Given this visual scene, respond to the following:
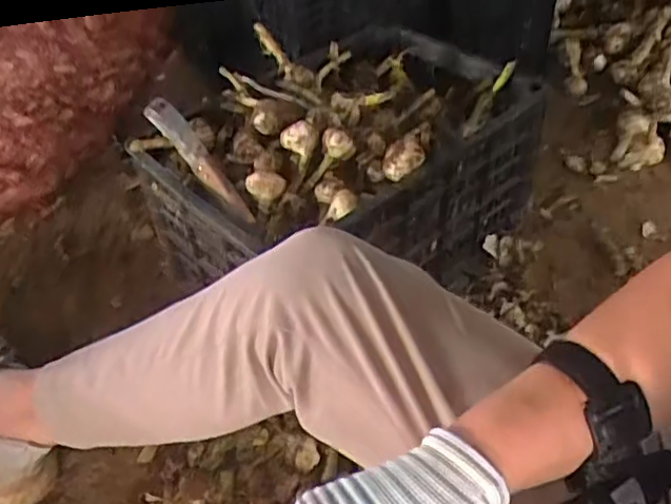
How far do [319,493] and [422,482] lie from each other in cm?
5.0

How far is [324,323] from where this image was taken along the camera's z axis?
1.548 feet

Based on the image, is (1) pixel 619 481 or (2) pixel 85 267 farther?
(2) pixel 85 267

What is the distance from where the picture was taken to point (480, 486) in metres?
0.305

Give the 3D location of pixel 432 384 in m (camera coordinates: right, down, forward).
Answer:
(0.066, 0.090, 0.435)

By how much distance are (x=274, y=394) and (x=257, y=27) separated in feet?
1.696

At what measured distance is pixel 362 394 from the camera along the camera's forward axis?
1.497ft

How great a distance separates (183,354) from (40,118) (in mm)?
630

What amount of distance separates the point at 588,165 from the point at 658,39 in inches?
12.72

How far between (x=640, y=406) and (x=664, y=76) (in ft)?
3.179

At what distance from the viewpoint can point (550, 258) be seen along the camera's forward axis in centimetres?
92.6

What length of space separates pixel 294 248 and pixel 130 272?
1.645ft

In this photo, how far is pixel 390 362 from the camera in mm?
447

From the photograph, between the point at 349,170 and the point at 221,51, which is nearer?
the point at 349,170

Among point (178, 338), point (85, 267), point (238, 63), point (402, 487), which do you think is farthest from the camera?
point (238, 63)

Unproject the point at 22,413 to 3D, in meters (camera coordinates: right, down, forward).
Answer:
(-0.313, 0.162, 0.640)

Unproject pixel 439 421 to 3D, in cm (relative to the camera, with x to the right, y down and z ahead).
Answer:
(7.0, 11.4, 43.0)

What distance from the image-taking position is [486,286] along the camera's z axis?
862 millimetres

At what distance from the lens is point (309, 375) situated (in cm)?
48.2

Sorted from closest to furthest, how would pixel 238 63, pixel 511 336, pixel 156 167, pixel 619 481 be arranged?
pixel 619 481
pixel 511 336
pixel 156 167
pixel 238 63

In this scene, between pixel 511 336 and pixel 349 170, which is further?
pixel 349 170

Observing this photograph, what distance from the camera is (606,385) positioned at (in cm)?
34.1

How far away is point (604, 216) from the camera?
3.318 feet
